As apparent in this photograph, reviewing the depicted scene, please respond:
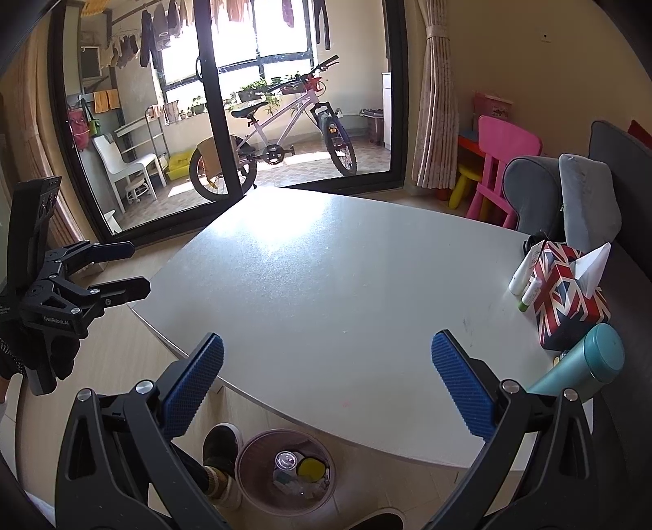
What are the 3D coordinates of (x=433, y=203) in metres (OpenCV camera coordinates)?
(0.705, -0.400, 1.502)

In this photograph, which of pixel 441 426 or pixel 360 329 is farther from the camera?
pixel 360 329

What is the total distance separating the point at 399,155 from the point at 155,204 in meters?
2.186

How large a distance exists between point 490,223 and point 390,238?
3.698 ft

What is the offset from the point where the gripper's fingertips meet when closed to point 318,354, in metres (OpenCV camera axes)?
(-0.012, 0.088, 0.202)

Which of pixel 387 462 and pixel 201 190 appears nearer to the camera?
pixel 387 462

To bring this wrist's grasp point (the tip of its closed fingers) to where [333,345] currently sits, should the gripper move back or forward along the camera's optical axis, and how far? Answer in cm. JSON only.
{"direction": "forward", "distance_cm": 21.1}

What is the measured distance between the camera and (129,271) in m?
1.249

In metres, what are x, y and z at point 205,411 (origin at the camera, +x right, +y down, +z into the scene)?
(-0.399, 0.488, 0.657)

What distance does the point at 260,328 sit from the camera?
371mm

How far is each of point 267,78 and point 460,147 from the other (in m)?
2.378

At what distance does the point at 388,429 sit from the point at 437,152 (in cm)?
141.3

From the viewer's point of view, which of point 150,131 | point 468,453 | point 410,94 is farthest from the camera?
point 150,131

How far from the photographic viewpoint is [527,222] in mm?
559

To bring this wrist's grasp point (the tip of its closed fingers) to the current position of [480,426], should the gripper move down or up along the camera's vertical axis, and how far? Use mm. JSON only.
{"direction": "down", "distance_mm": 22}

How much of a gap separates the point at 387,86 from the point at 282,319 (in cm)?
235.8

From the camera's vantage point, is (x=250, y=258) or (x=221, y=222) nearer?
(x=250, y=258)

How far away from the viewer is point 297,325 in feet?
1.218

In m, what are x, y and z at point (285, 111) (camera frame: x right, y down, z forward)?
(-0.276, -1.050, 1.476)

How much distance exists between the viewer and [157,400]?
0.206ft

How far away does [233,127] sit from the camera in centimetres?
149.8

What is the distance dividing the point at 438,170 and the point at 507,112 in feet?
2.212

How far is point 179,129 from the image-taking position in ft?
7.606

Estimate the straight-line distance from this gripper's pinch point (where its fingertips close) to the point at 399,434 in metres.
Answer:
0.212

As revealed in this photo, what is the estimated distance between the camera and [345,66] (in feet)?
6.925

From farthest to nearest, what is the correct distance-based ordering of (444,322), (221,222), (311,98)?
(311,98)
(221,222)
(444,322)

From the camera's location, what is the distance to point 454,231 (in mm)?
515
